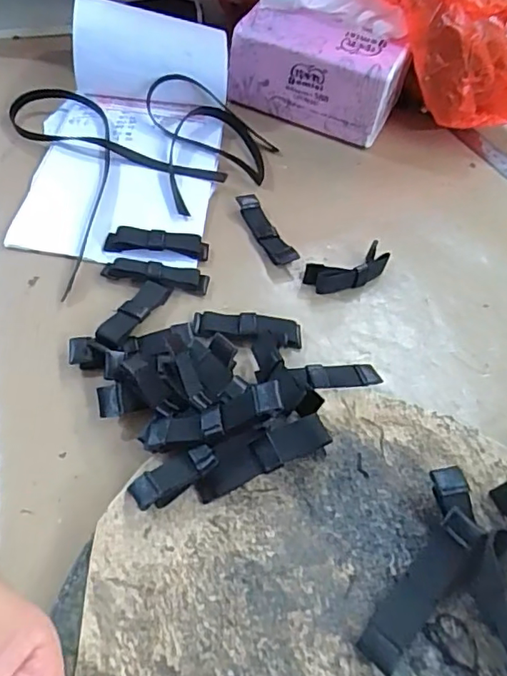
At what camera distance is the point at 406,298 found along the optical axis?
14.99 inches

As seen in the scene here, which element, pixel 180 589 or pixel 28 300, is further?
pixel 28 300

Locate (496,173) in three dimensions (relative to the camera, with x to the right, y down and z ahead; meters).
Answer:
(0.207, -0.142, 0.481)

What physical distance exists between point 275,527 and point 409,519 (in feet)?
0.21

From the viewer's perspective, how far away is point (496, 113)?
476mm

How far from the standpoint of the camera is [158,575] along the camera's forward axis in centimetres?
24.6

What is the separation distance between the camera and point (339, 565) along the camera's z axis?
0.853 feet

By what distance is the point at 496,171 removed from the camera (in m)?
0.48

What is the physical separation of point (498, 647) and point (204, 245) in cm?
26.3

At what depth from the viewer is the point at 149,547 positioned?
252mm

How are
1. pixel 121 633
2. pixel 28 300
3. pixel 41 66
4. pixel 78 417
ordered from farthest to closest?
1. pixel 41 66
2. pixel 28 300
3. pixel 78 417
4. pixel 121 633

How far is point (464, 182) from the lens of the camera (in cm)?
47.0

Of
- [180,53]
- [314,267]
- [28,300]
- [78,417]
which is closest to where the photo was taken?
[78,417]

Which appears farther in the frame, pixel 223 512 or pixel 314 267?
pixel 314 267

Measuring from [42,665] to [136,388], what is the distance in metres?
0.14

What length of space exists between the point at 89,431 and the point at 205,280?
0.404 feet

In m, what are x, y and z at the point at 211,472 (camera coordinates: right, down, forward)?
(-0.019, 0.060, 0.261)

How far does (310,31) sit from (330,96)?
0.06m

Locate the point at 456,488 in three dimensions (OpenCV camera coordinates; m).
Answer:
(0.092, 0.067, 0.275)

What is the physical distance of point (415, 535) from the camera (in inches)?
10.76

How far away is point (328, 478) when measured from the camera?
0.927 ft

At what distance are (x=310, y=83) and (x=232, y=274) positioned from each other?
19.2 centimetres
